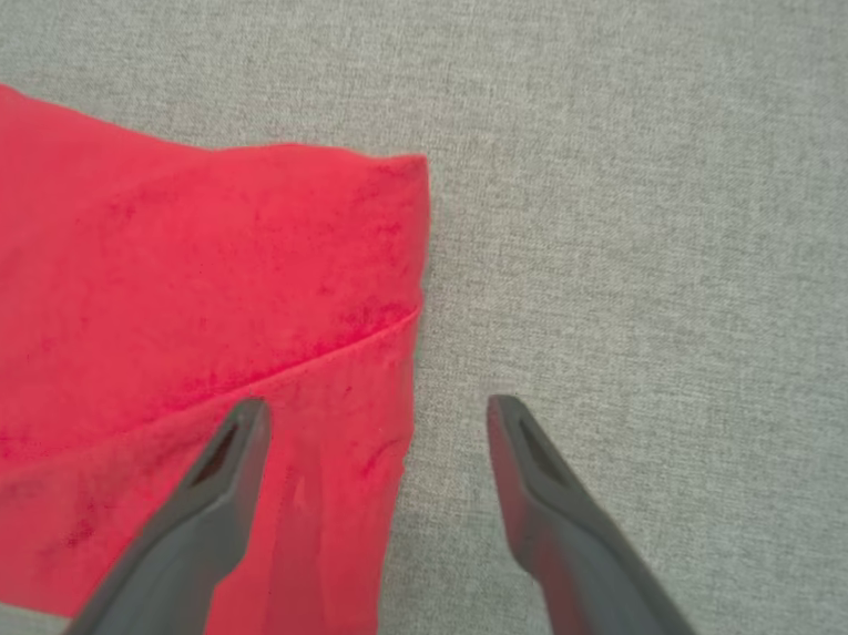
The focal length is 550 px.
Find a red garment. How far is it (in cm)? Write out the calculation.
Location: (102, 280)
Edges: (14, 603), (101, 122)
Size in the image = √((101 − 14)² + (603 − 122)²) = 489 px
Physical size ≈ 14.6 cm
Depth = focal length × physical size ÷ size in the image = 550 × 14.6 ÷ 489 = 16.4 cm
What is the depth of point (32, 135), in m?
0.169
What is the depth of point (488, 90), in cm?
18.6
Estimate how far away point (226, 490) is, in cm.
8.4
